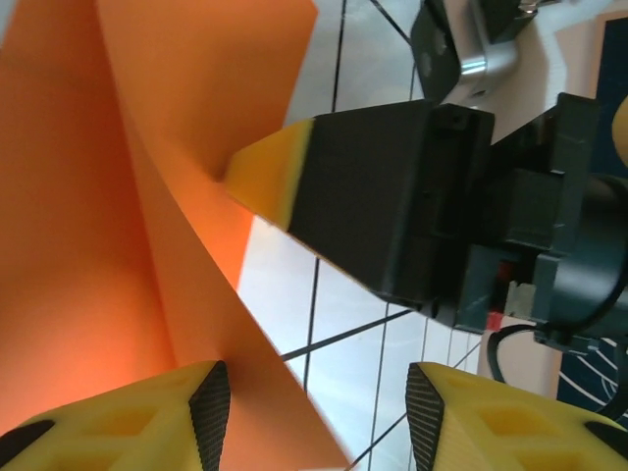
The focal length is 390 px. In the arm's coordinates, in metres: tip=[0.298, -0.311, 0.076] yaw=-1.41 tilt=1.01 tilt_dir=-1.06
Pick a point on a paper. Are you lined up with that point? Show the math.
Paper: pixel (118, 196)
Going straight down, the gripper lands at: (171, 327)
Error right in the picture ~ -0.008 m
Error up in the picture ~ 0.042 m
Picture right, in the arm's axes = (cos(yaw), sin(yaw)) = (cos(-1.41), sin(-1.41)) = (0.160, -0.987)
Picture up, in the arm's axes = (-sin(yaw), cos(yaw)) = (0.987, 0.160)
Move = error right * picture right + error up * picture up = -0.008 * (0.160, -0.987) + 0.042 * (0.987, 0.160) = (0.040, 0.015) m
Goal = tip + move = (0.298, -0.311) + (0.040, 0.015) = (0.338, -0.296) m
Length of the move = sqrt(0.040**2 + 0.015**2) = 0.043 m
Lined up (within 0.02 m)? 0.043 >= 0.02, so no
